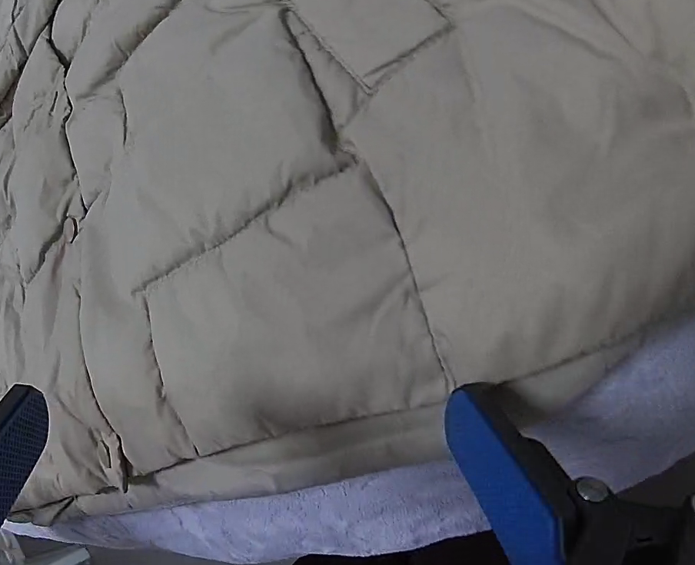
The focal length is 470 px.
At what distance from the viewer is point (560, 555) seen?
0.061m

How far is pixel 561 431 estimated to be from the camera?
4.59 inches

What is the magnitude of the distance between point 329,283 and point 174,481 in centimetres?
10.5

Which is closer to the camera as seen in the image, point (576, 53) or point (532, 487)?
point (532, 487)

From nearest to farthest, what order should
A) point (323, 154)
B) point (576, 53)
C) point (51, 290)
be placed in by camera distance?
1. point (576, 53)
2. point (323, 154)
3. point (51, 290)

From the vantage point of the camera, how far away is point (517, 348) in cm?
10.8

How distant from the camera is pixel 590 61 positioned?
10.1cm

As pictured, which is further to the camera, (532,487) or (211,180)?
(211,180)

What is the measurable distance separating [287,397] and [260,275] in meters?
0.038

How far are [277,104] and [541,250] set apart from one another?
0.303 ft

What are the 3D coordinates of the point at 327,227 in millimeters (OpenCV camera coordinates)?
(-6, -16, 133)

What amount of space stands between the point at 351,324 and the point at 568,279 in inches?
2.28

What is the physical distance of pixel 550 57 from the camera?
0.347 feet

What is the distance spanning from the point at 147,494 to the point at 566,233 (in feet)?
0.606

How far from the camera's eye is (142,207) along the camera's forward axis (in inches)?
6.88

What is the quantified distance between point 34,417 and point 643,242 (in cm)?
14.6

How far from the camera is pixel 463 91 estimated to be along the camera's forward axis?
0.384 feet

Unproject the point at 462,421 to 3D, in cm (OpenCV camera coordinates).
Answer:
(2.7, 3.1, 10.2)

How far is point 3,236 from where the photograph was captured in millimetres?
276

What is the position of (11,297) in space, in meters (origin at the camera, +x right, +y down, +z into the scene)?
(-0.229, 0.014, 0.266)

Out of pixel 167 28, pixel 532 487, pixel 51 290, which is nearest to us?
pixel 532 487

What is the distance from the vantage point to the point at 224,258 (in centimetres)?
14.9

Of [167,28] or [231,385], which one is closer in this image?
[231,385]
